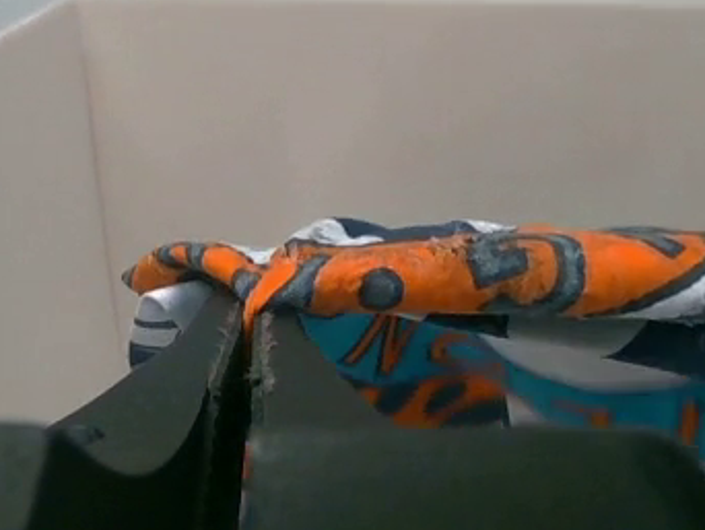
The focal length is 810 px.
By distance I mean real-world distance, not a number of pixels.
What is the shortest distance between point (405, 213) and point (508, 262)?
0.583 meters

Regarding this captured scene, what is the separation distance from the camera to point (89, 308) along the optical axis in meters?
0.718

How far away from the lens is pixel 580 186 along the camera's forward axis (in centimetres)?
68.9

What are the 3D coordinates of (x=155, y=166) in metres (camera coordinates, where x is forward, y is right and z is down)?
(0.709, -0.176, -0.089)

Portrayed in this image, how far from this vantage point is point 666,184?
26.90 inches

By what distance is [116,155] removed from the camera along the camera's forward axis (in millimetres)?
707

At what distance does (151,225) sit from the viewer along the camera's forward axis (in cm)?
74.0

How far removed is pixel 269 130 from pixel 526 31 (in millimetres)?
225

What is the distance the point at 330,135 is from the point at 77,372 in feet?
0.987

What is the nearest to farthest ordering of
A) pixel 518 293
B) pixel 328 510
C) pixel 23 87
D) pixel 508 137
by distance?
pixel 328 510 < pixel 518 293 < pixel 23 87 < pixel 508 137

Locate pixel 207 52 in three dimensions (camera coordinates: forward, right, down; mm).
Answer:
(654, -121, -177)

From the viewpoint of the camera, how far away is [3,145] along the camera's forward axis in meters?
0.544

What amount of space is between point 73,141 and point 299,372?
0.619 m

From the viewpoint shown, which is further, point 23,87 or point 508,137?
point 508,137

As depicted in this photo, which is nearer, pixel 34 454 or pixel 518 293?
pixel 34 454

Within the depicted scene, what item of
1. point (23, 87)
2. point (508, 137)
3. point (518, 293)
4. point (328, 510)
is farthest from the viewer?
point (508, 137)

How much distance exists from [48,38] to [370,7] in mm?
253

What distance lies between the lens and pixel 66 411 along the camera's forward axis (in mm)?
687

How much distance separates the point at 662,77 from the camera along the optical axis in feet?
2.096

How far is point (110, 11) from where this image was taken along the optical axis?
64.5 centimetres

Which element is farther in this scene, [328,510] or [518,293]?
[518,293]

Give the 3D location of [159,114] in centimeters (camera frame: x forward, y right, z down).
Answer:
(68.5, -16.7, -13.1)

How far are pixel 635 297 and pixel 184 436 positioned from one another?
0.289 ft
